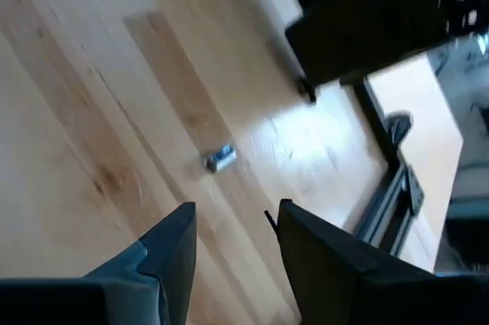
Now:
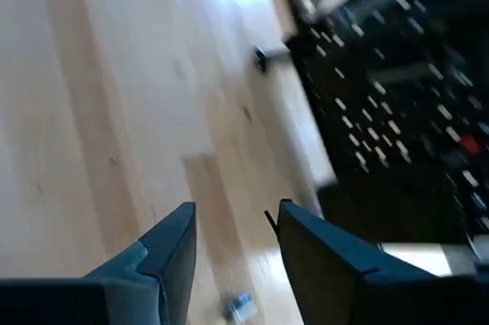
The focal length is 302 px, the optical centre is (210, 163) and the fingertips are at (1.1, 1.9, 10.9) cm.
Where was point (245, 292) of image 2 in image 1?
[226, 144]
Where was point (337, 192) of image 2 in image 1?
[305, 26]
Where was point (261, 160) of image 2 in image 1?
[217, 10]
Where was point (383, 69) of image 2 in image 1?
out of view
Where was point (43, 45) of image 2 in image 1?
out of view
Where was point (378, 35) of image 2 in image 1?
out of view
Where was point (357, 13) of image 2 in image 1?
out of view
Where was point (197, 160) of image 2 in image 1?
[141, 19]
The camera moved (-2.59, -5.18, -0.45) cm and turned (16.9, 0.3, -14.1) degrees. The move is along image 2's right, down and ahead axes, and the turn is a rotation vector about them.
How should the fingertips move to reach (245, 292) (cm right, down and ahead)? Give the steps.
In image 1: (226, 144)
Lens distortion: small
With the camera's turn undone = (226, 144) rotated by (-16.9, -0.3, 14.1) degrees = (218, 238)
Shift in y = 238 - 292 = -54 px
Pixels from centre = 238 - 163 = 75 px
Depth = (focal length × move down - pixels from centre × move ahead) / shift = (302 × (-5.18) - 75 × (-0.45)) / (-54) = (-1564.36 - (-33.75)) / (-54) = -1530.61 / (-54) = 28.3 cm
Right of the camera = (x - centre x) × depth / focal length = (245 - 210) × 28.3 / 302 = 3.3 cm
Down from the camera = (y - centre y) × depth / focal length = (292 - 163) × 28.3 / 302 = 12.1 cm
Offset = (right, down, depth) - fingertips = (3.3, 12.1, 28.3) - (1.1, 1.9, 10.9) = (2.2, 10.2, 17.4) cm
Between the fingers? no
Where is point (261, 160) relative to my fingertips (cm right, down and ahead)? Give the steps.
In image 1: (217, 10)
Lens distortion: small
With the camera's turn undone = (217, 10) rotated by (-16.9, -0.3, 14.1) degrees = (238, 115)
Shift in y = 115 - 160 = -45 px
Pixels from centre = 115 - 163 = -48 px
Depth = (focal length × move down - pixels from centre × move ahead) / shift = (302 × (-5.18) - (-48) × (-0.45)) / (-45) = (-1564.36 - 21.6) / (-45) = -1585.96 / (-45) = 35.2 cm
Right of the camera = (x - centre x) × depth / focal length = (261 - 210) × 35.2 / 302 = 5.9 cm
Down from the camera = (y - centre y) × depth / focal length = (160 - 163) × 35.2 / 302 = -0.3 cm
Offset = (right, down, depth) - fingertips = (5.9, -0.3, 35.2) - (1.1, 1.9, 10.9) = (4.8, -2.2, 24.3) cm
Between the fingers? no
